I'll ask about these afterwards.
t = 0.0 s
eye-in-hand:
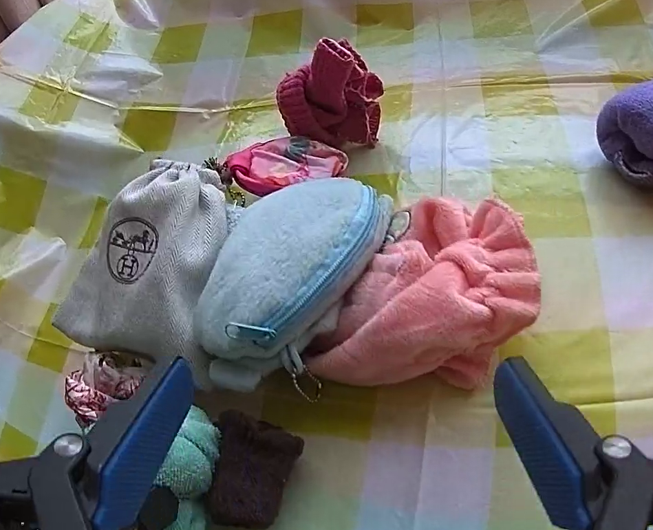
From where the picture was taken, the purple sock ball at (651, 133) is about 0.171m away.
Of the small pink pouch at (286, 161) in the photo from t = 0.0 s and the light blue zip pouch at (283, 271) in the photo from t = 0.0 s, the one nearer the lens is the light blue zip pouch.
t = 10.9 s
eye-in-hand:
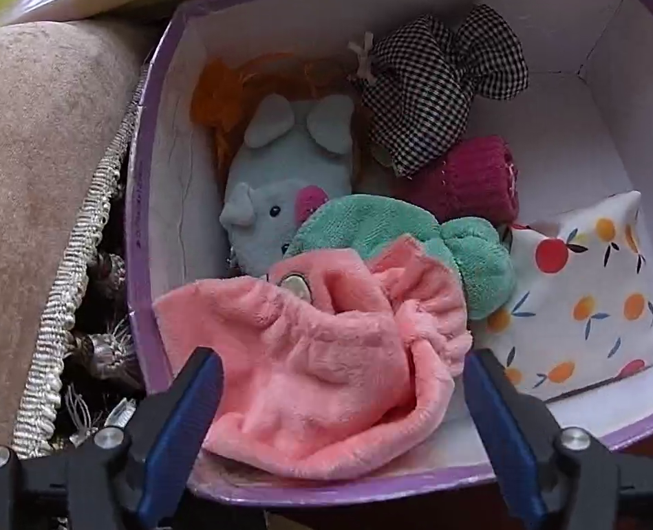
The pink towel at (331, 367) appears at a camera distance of 0.147m.
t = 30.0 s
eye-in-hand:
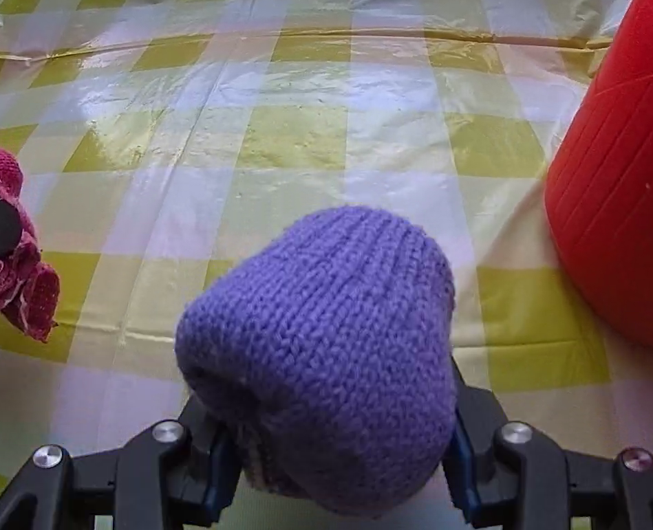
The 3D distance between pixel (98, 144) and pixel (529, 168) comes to 0.250m.
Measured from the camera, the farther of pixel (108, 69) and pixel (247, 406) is pixel (108, 69).
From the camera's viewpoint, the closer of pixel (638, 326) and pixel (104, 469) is pixel (104, 469).
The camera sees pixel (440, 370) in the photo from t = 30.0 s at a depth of 0.081m.
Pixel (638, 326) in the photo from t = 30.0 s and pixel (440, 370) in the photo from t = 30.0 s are 0.118m apart.
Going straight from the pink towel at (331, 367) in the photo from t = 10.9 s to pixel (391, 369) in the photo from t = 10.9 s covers 0.021m.
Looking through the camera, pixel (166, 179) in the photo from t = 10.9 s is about 0.189m away.
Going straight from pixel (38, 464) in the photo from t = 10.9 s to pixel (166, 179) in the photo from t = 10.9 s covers 0.148m.
